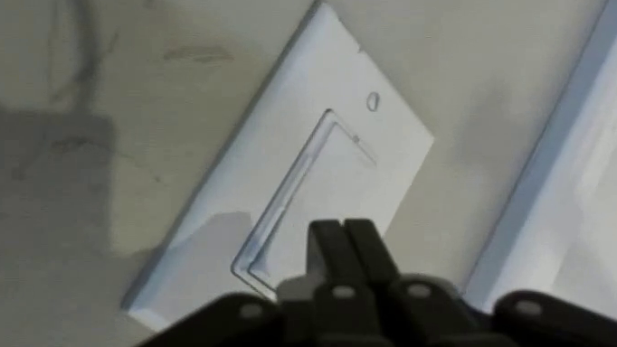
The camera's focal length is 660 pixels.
I need the depth offset of the spot at (x=537, y=228) relative to the spot at (x=94, y=94), please. Answer in a sentence. -> Along the optical axis, the spot at (x=537, y=228) is offset behind the spot at (x=94, y=94) by 14 cm.
If I'm looking through this camera, how far away is the spot at (x=469, y=257)? Answer in a sentence. -> Looking through the camera, the spot at (x=469, y=257) is about 31 cm away.
Depth order question: does the spot at (x=581, y=31) come after the spot at (x=498, y=13) going away from the camera? Yes or no? -> yes
Depth reading at the spot at (x=299, y=50)? Answer in a sentence. -> Seen from the camera, the spot at (x=299, y=50) lies at a depth of 23 cm.
What's the range from the camera to the spot at (x=214, y=118)? Answer in a sentence. -> The camera sees the spot at (x=214, y=118) at a depth of 21 cm.
How distant is the spot at (x=537, y=228) from the spot at (x=94, y=94)? Answer in a sentence. -> The direct distance between the spot at (x=94, y=94) and the spot at (x=537, y=228) works out to 22 cm.
